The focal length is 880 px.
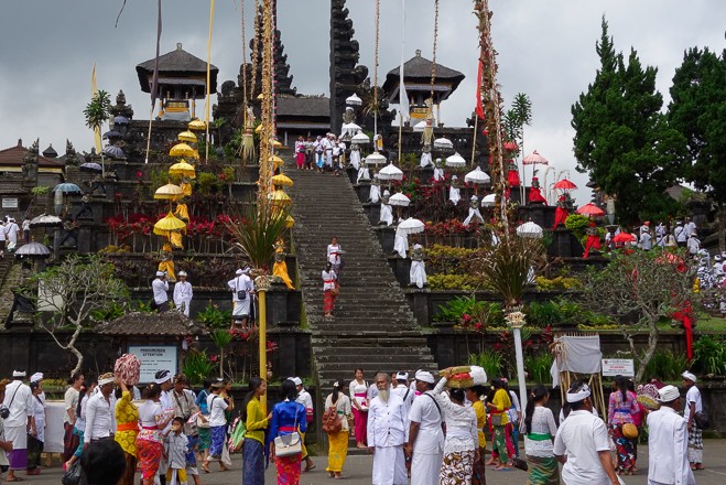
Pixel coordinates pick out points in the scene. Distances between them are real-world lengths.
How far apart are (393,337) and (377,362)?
1.25 m

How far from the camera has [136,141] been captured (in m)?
41.6

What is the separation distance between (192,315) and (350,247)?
6.74m

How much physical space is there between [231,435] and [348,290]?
9.38 meters

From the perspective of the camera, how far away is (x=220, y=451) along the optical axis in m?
14.6

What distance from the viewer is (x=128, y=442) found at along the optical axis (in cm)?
950

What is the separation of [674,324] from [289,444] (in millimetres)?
14441

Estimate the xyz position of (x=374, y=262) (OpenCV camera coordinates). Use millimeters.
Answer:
(309, 581, 25700)

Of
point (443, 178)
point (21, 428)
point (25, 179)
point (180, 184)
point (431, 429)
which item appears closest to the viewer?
point (431, 429)

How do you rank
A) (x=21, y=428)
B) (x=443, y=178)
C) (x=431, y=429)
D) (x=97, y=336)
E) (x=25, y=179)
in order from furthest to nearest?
(x=25, y=179), (x=443, y=178), (x=97, y=336), (x=21, y=428), (x=431, y=429)

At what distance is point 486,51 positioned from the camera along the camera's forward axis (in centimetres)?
1324

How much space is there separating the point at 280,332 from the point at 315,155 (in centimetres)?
1899

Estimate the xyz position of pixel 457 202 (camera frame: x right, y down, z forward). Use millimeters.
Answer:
(3329, -1429, 31453)

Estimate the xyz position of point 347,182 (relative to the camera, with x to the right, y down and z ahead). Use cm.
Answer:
(-60, -233, 3417)

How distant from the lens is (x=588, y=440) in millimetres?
7493

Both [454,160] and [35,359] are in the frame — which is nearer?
[35,359]

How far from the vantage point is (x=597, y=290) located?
20.0 meters

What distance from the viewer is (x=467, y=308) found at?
2163cm

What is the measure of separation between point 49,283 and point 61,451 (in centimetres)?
609

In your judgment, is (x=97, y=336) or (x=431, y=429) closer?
(x=431, y=429)

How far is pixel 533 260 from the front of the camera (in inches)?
566

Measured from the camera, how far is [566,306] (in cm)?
2230
